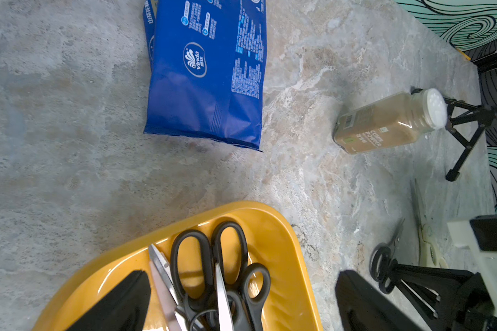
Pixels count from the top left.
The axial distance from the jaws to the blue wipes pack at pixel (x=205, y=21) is 6.0 in.
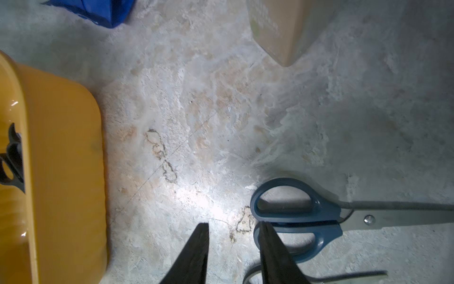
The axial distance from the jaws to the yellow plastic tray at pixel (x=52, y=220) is 1.0 in.
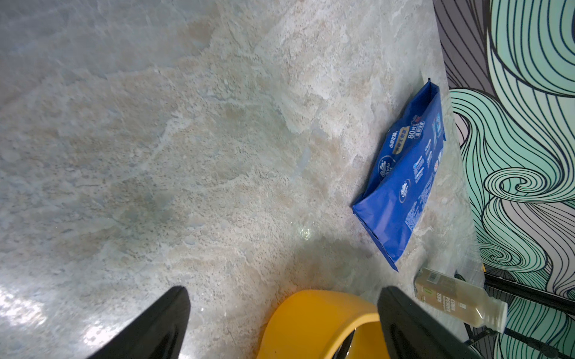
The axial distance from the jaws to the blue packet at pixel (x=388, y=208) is 5.2 in.
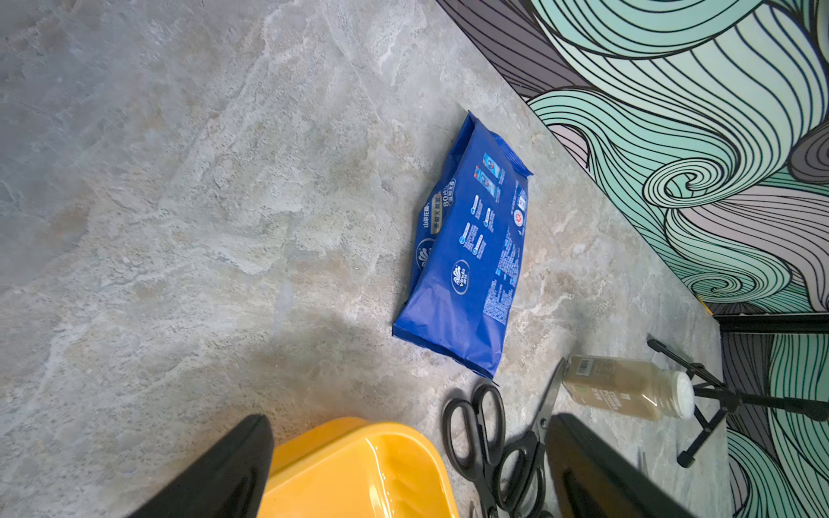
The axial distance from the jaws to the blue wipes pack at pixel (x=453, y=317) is 5.4 in.
